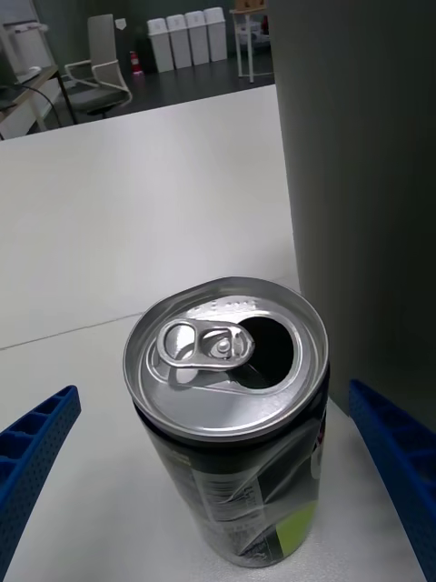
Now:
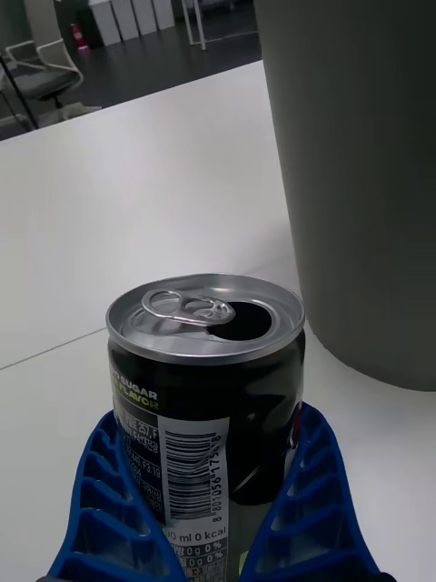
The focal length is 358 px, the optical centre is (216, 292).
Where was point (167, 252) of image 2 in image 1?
[164, 255]
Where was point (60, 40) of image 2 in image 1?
[115, 61]
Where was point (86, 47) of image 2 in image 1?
[141, 72]
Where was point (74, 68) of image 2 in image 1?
[125, 88]
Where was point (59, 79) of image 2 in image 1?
[109, 96]
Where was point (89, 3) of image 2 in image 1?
[149, 33]
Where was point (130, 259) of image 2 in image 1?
[121, 259]
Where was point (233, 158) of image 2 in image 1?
[258, 166]
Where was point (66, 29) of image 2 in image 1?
[124, 55]
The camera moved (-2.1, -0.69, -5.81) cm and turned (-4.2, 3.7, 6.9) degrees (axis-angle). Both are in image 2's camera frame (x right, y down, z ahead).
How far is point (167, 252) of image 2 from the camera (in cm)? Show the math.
In image 1: (164, 255)
Lens distortion: small
Corrected for the turn = (164, 255) rotated by (4.2, -3.7, -6.9) degrees = (134, 236)
Parallax in x = 134 - 167 = -33 px
Pixels from centre = 134 - 216 = -82 px
Depth = (focal length * move right - pixels from centre * move ahead) / parallax = (358 * (-2.1) - (-82) * (-5.81)) / (-33) = (-751.8 - 476.42) / (-33) = -1228.22 / (-33) = 37.2 cm
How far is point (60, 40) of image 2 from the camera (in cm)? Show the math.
In image 1: (115, 61)
Lens distortion: small
Corrected for the turn = (115, 61) rotated by (4.2, -3.7, -6.9) degrees = (53, 32)
Parallax in y = 32 - 40 = -8 px, too small to triangulate
Depth ≈ 271.6 cm
